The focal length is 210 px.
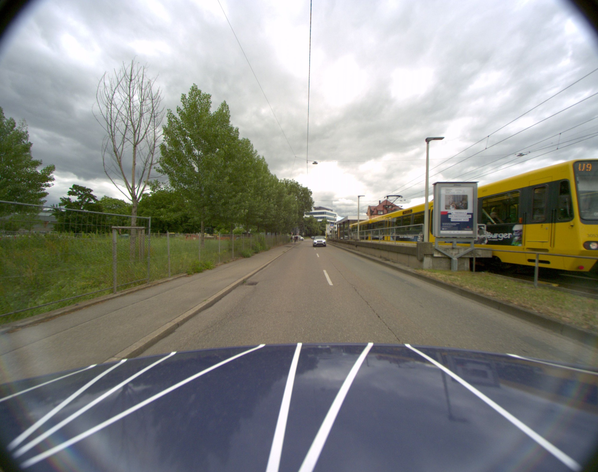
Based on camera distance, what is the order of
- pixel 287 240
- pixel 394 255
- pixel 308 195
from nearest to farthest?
1. pixel 394 255
2. pixel 287 240
3. pixel 308 195

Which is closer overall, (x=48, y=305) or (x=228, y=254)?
(x=48, y=305)

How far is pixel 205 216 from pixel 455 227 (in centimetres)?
1151

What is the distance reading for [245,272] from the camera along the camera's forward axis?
9.85 meters

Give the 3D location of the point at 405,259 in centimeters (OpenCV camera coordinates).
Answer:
(471, 94, 937)

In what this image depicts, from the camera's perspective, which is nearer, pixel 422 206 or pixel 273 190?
pixel 422 206

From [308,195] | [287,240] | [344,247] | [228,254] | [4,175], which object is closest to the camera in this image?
[228,254]

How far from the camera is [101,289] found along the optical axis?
6.52m

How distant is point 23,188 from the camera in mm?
14632

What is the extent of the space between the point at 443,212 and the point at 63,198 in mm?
64498

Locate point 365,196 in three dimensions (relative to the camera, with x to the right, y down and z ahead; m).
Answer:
(5.91, -3.80, 19.02)

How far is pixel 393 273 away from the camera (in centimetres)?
876

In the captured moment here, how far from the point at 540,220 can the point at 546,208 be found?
37cm

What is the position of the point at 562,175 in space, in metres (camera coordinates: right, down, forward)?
(7.21, -1.72, 5.78)

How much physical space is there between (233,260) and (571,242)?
1358 centimetres

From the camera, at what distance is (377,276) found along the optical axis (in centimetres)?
816

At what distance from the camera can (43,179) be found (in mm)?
15882

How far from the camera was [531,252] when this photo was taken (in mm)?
6516

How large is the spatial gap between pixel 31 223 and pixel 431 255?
2059 inches

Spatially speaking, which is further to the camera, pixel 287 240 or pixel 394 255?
pixel 287 240

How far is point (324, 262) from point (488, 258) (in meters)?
7.49

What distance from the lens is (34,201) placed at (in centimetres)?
1549

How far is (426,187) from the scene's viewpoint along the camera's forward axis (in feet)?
25.3
